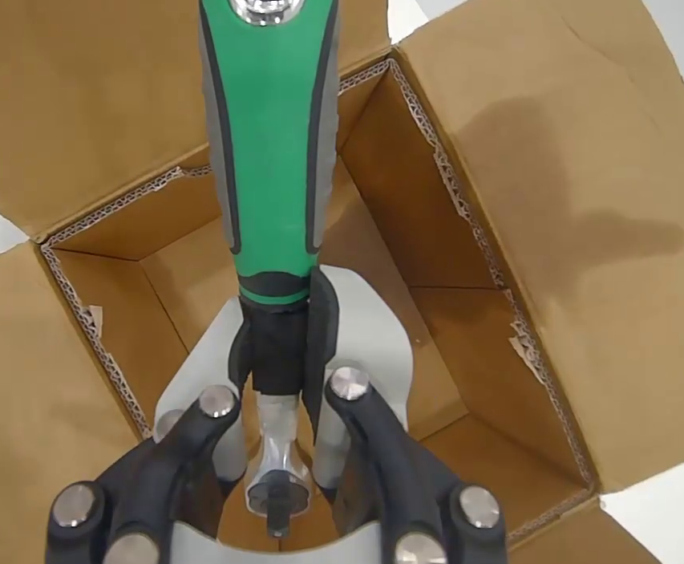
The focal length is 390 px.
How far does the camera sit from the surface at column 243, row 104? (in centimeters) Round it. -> about 8 cm
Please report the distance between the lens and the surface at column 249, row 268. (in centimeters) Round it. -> about 10 cm
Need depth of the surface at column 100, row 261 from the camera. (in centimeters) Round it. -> about 26 cm
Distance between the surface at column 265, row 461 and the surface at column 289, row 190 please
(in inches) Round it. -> about 4 in
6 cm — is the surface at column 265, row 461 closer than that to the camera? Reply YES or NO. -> NO
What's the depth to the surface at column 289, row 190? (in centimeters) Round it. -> about 9 cm
